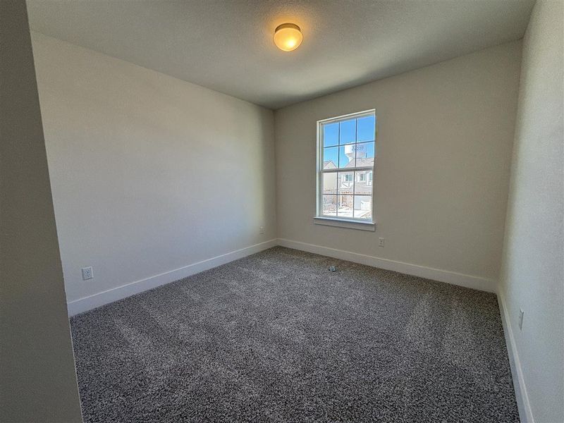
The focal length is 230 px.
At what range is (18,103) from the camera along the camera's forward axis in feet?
1.86

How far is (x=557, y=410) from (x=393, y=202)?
2.35m

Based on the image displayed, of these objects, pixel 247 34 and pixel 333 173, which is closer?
pixel 247 34

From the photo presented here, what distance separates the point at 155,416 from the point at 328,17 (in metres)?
2.82

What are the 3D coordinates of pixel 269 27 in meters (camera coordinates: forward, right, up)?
(1.87, -0.10, 1.50)

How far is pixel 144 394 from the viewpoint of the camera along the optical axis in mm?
1326

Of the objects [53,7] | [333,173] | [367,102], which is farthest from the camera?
[333,173]

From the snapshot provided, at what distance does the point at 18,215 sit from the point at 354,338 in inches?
76.9

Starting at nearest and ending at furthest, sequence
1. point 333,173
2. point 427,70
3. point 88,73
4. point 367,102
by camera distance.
point 88,73 → point 427,70 → point 367,102 → point 333,173

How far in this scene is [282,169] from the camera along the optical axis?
411 cm

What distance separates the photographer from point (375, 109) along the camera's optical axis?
2.99 m

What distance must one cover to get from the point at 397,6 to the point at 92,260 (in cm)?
340

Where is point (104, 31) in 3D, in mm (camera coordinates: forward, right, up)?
(1895, -1456, 1479)

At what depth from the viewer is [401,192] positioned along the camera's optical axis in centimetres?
289

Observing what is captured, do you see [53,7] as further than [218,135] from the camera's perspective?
No

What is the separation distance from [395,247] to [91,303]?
3453 millimetres

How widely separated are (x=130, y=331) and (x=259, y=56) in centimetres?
276

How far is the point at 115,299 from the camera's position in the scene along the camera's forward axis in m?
2.41

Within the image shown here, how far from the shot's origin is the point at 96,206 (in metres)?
2.28

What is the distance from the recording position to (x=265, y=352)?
164cm

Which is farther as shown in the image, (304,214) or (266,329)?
(304,214)

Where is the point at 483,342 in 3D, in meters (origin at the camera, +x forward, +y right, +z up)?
(1.68, 1.47, -0.95)

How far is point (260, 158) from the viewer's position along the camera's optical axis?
154 inches
